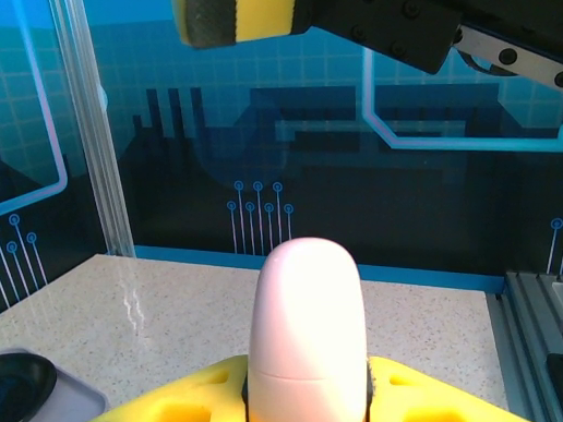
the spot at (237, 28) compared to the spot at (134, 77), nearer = spot at (237, 28)
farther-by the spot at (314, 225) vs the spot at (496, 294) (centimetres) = 10.9
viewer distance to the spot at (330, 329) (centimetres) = 6.5
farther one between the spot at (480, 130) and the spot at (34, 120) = spot at (34, 120)
